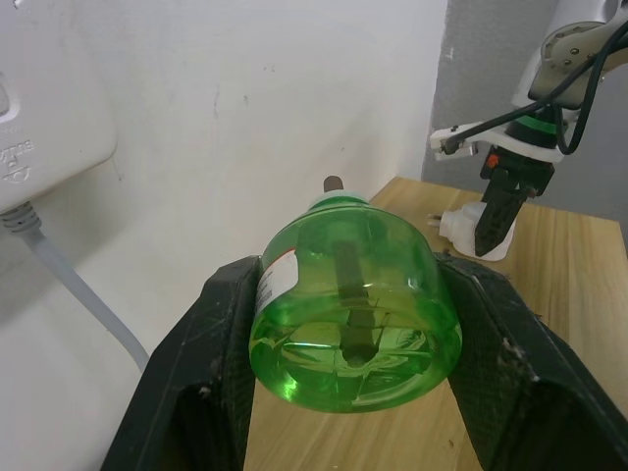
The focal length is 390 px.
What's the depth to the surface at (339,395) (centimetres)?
8.4 centimetres, roughly.

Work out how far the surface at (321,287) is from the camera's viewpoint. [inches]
The depth is 2.8 inches.

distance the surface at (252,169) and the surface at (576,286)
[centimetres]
Just about 34.1 centimetres.

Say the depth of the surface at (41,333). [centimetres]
Roughly 19.6 centimetres from the viewpoint.

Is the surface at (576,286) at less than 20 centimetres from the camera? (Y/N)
N

